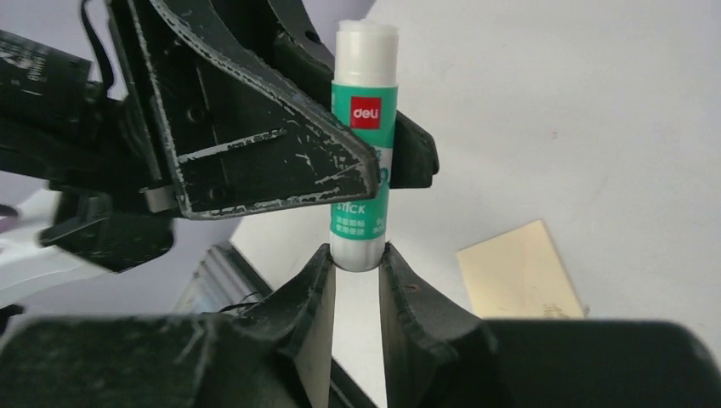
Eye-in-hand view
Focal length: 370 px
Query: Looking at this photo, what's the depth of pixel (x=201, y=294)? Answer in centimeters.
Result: 78 centimeters.
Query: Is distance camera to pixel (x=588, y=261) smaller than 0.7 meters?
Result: Yep.
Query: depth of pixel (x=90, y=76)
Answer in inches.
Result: 8 inches.
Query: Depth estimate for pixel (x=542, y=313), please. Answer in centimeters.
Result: 39 centimeters.
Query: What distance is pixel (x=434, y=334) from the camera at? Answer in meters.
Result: 0.06 meters.
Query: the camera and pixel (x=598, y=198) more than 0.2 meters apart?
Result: Yep.
